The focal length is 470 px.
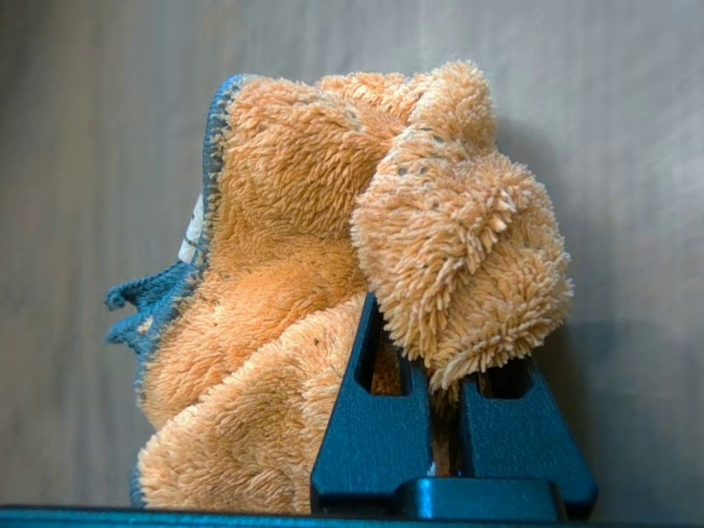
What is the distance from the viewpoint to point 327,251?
0.13 m

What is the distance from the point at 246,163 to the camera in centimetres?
11.9

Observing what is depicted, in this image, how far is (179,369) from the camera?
0.13 meters

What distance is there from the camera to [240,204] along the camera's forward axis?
124 millimetres

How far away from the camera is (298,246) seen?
0.13 m

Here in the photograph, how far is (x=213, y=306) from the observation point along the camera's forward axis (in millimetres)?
134

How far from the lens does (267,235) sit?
12.7cm

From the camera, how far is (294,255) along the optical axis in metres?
0.13

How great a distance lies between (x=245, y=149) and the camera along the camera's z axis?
119 mm

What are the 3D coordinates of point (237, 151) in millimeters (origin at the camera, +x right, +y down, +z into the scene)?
(-28, -28, 120)
